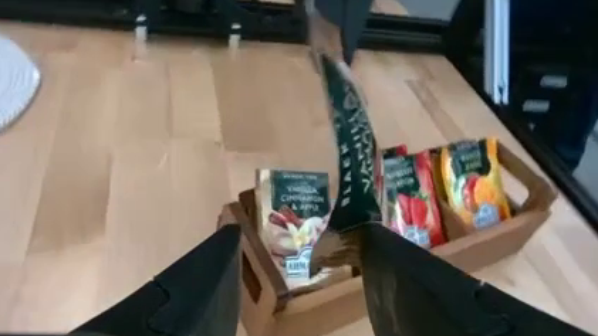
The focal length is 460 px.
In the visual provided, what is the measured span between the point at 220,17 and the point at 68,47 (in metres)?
0.172

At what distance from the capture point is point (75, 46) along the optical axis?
18.51 inches

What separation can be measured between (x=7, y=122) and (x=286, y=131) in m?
0.243

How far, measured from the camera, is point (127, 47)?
1.607 ft

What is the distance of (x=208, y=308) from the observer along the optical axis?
6.3 centimetres

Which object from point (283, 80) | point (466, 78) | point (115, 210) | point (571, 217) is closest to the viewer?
point (115, 210)

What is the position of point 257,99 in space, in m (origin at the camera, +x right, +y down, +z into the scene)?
(-0.043, -0.070, 0.472)

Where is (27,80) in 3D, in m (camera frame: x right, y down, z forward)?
(-0.250, -0.081, 0.402)

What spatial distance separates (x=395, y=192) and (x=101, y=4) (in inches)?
16.07

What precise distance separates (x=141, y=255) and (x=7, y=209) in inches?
4.03

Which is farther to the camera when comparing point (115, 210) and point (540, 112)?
point (540, 112)

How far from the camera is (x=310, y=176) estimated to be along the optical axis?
0.997 ft

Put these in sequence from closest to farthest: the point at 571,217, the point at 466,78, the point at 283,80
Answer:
1. the point at 571,217
2. the point at 283,80
3. the point at 466,78

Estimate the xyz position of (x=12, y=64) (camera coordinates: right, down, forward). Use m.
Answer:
(-0.273, -0.099, 0.414)

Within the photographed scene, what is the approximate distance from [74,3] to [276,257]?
0.414 m

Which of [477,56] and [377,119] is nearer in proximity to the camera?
[377,119]

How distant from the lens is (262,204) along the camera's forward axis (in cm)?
28.2

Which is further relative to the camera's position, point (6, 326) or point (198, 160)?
point (198, 160)

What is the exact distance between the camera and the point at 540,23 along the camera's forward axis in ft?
2.421

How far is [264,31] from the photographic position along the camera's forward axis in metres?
0.553

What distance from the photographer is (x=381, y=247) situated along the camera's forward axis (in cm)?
9.4

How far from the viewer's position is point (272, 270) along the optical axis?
0.842ft

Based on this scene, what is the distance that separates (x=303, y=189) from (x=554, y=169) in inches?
12.60
